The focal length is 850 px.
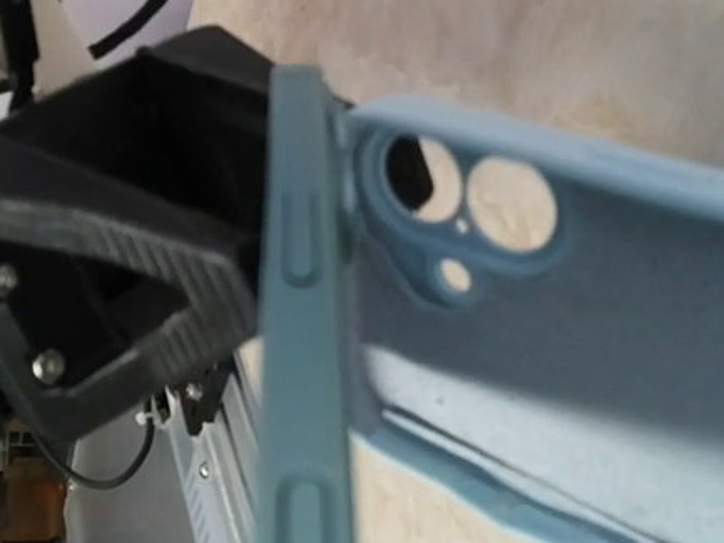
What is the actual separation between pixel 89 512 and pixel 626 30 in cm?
75.2

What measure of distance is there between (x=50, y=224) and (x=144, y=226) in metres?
0.02

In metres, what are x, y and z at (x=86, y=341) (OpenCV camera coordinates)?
(-0.057, 0.015, 0.170)

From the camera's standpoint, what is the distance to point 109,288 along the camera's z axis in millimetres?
186

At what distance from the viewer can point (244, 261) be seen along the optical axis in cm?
12.9

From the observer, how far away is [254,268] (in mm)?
130

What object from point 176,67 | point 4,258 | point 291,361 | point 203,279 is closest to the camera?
point 291,361

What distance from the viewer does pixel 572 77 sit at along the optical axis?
24.0 centimetres

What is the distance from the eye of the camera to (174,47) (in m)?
0.19

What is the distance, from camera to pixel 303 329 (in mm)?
78

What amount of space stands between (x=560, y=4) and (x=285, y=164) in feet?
0.56

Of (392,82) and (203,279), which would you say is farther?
(392,82)

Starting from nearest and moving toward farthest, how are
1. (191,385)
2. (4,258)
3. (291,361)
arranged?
1. (291,361)
2. (4,258)
3. (191,385)

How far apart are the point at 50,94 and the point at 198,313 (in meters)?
0.08

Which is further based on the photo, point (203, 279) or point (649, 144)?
point (649, 144)

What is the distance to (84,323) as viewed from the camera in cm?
17.0

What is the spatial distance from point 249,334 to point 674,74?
13.3 cm

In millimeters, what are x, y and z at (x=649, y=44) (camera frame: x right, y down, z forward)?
(75, -58, 213)

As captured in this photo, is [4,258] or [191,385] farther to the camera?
[191,385]

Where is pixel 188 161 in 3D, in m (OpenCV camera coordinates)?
(-0.042, -0.026, 0.200)

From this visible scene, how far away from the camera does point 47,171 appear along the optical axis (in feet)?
0.50

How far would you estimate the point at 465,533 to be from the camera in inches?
10.66
